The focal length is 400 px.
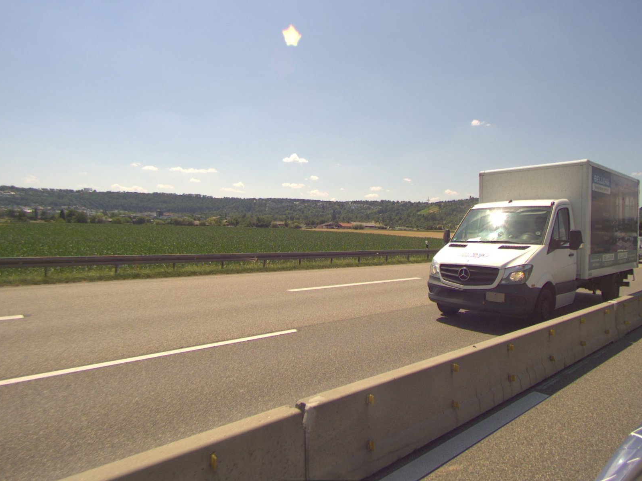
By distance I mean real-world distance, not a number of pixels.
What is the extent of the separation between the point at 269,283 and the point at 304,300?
328cm

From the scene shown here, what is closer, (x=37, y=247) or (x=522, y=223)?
(x=522, y=223)

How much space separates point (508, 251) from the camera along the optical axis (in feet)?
22.3

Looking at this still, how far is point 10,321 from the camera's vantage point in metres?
6.73

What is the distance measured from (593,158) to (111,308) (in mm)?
9843

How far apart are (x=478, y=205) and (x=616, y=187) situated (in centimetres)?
307

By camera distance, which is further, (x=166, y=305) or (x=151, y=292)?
(x=151, y=292)

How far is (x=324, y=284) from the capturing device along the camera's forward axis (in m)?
12.3

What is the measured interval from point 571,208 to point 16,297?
1223 cm

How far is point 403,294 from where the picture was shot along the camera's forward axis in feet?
33.8

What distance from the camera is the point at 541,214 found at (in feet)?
27.1

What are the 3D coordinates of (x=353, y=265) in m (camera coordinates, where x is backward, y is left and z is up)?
(-19.73, -1.63, -1.21)

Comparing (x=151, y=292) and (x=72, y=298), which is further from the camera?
(x=151, y=292)

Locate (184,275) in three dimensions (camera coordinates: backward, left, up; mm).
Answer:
(-14389, 4920, -1229)

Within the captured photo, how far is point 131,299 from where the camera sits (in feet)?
29.6

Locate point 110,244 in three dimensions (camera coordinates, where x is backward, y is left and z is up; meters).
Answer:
(-43.43, 22.90, -0.44)

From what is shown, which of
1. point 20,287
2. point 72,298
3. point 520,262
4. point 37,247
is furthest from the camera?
point 37,247

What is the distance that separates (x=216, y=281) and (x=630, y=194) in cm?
1145

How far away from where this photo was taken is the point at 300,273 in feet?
51.6

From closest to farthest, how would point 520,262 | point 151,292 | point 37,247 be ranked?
point 520,262 → point 151,292 → point 37,247

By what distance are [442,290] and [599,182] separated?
3.79m

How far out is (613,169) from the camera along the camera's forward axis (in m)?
8.45

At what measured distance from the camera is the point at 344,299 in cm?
938
